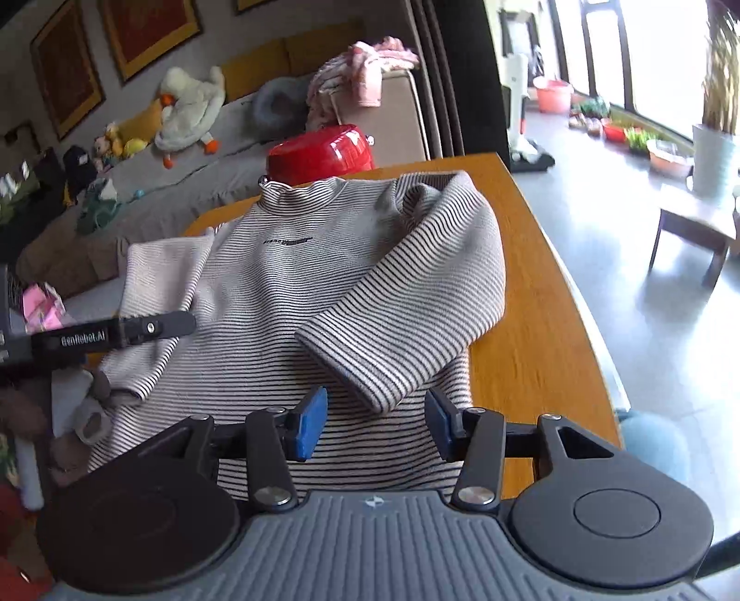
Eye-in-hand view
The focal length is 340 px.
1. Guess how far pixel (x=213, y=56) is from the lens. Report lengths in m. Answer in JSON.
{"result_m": 1.34}
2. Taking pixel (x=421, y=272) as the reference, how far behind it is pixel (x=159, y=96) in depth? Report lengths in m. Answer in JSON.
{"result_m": 1.24}
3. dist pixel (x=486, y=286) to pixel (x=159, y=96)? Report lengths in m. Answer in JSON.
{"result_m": 2.26}
